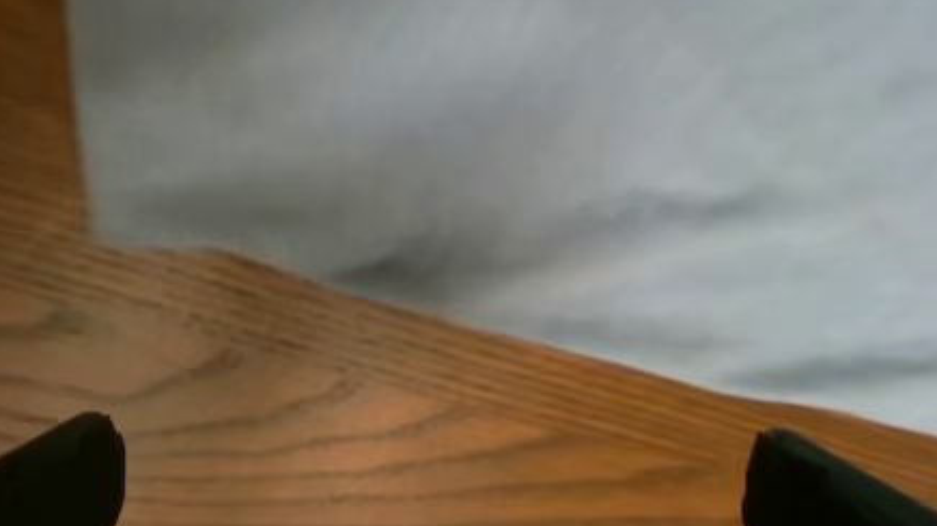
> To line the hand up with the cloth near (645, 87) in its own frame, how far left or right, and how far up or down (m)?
right: 0.047 m, up: 0.027 m
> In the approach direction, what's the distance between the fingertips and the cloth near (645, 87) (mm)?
about 82 mm
